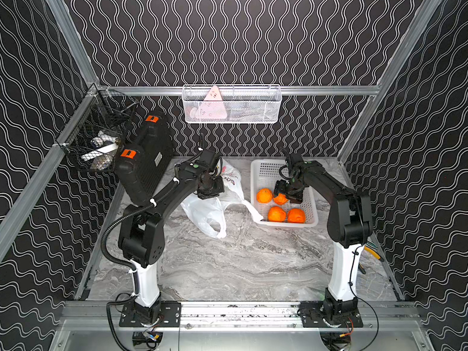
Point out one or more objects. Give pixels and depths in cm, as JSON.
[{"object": "aluminium base rail", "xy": [193, 315], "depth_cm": 77.1}, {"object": "black tool case", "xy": [141, 167], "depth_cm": 89.8}, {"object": "pink triangle item", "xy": [213, 107], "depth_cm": 88.0}, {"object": "white rolls in wire basket", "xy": [104, 146], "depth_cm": 76.4}]
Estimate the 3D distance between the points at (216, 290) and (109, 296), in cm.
38.2
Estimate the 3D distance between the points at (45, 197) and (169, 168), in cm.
57.0
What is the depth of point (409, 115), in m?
0.802
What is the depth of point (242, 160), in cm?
121.9
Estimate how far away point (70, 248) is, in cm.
80.3
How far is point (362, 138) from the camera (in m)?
1.098
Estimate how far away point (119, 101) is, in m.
1.014
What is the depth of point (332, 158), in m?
1.247
